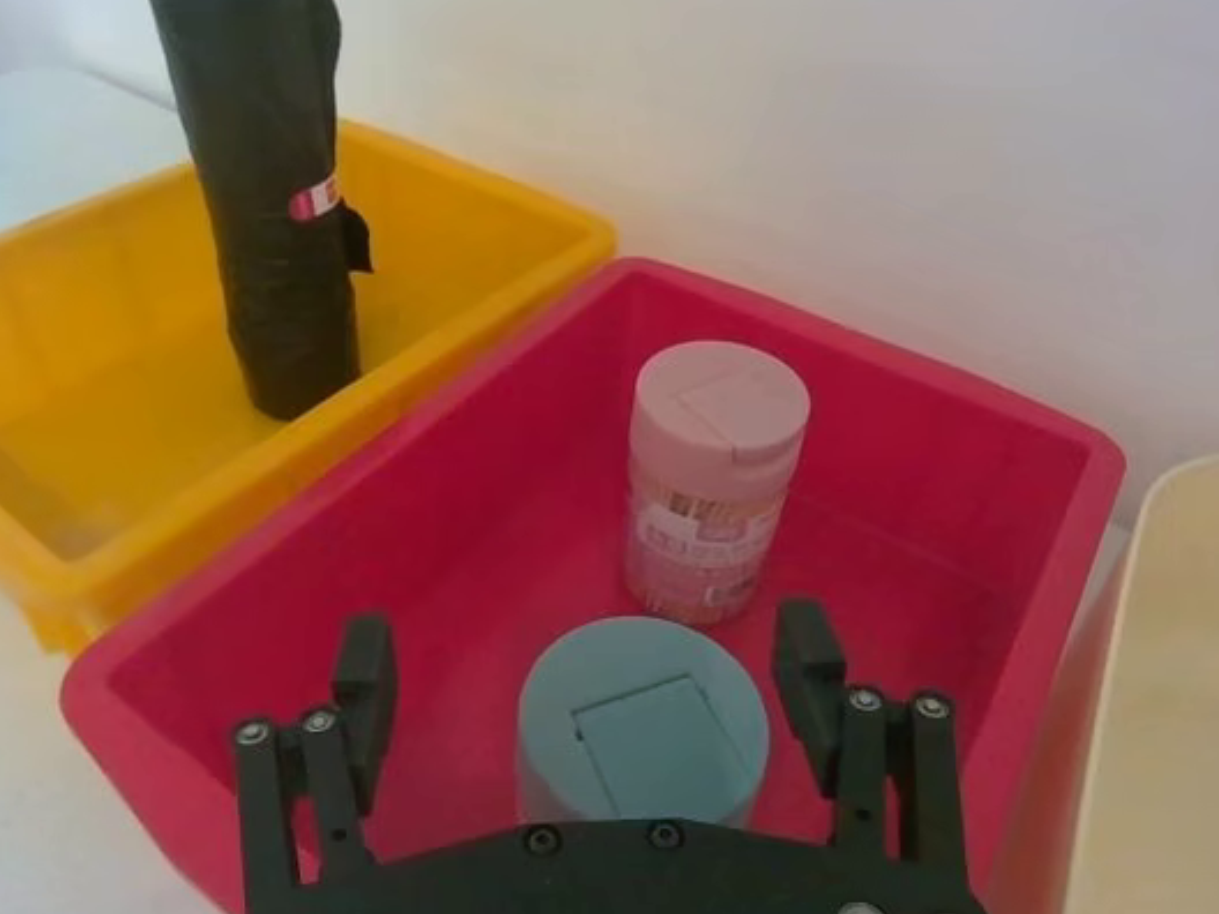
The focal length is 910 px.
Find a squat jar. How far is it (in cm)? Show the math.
Pixel: (642, 723)
Edges: (518, 716), (767, 723)
Apparent size = √((767 - 518)² + (723 - 716)²) = 249 px
Actual size ≈ 4.8 cm
Distance = focal length × actual size / apparent size = 910 × 4.8 / 249 = 17.5 cm
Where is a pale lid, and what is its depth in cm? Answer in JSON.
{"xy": [714, 478], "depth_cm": 24.8}
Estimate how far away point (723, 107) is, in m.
0.359
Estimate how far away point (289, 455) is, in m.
0.253
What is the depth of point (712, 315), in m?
0.322
